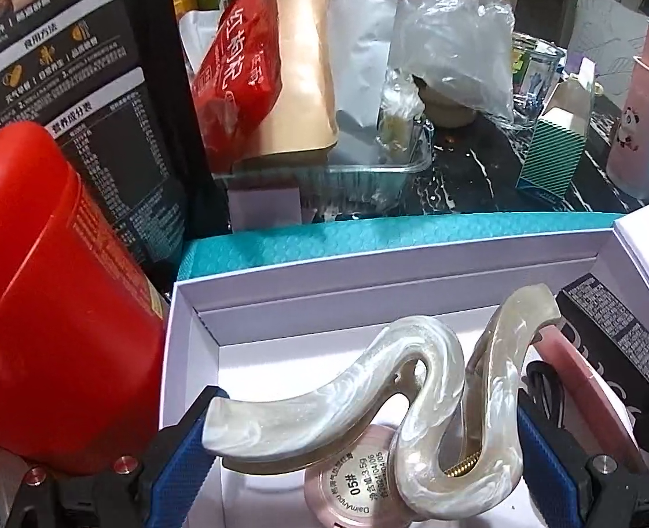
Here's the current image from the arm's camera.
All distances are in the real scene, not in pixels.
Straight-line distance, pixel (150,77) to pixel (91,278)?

Around 114 millimetres, point to point.

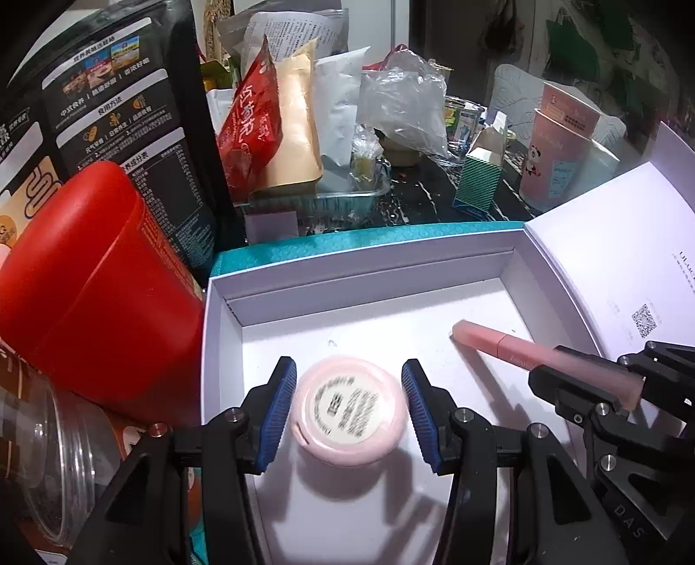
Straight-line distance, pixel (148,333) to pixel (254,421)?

Around 63 millimetres, point to point.

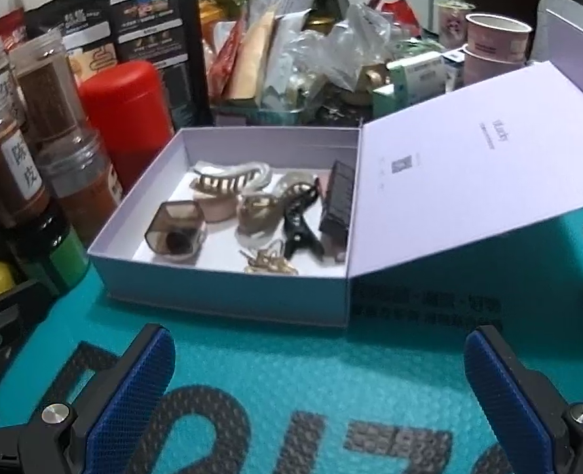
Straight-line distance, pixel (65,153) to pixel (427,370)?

Around 382 millimetres, point to point.

